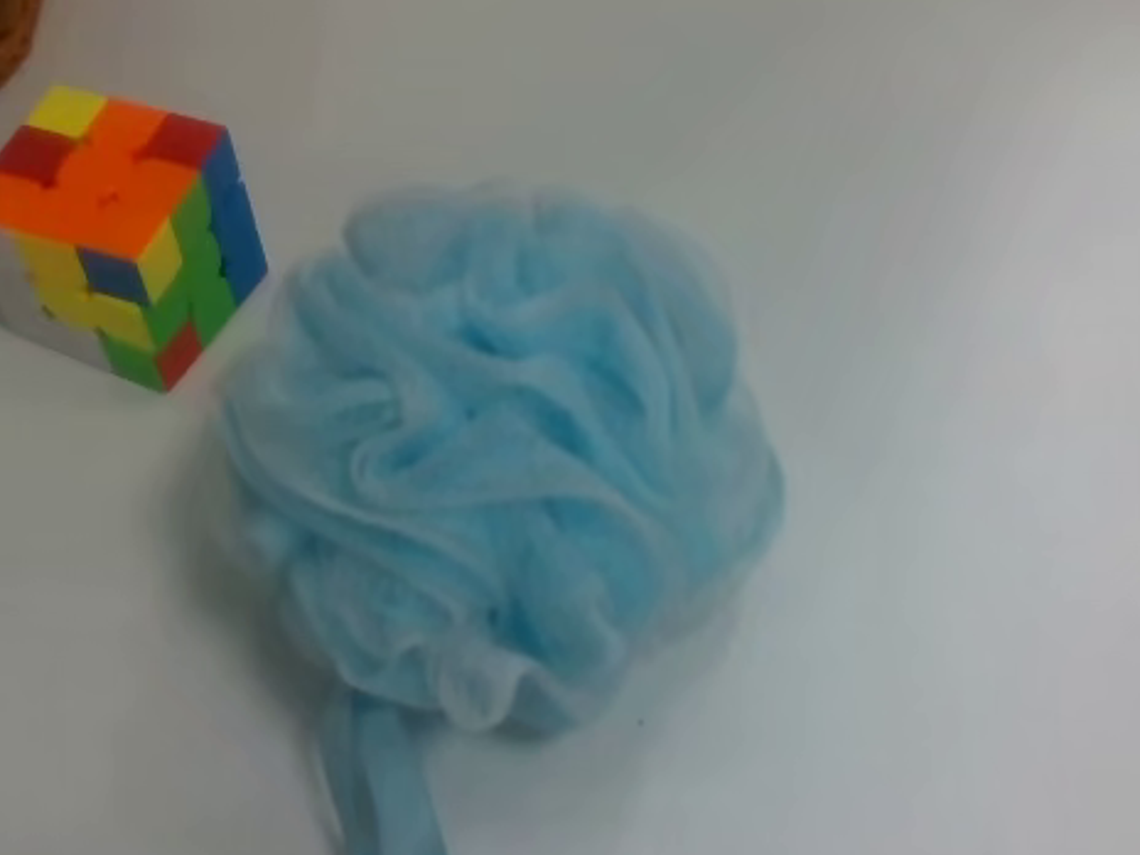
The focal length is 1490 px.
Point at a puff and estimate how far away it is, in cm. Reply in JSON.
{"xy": [499, 455], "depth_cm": 29.1}
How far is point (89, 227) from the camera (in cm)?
34.8
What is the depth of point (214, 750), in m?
0.322
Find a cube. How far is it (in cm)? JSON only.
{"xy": [111, 232], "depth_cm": 34.7}
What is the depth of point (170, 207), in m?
0.350
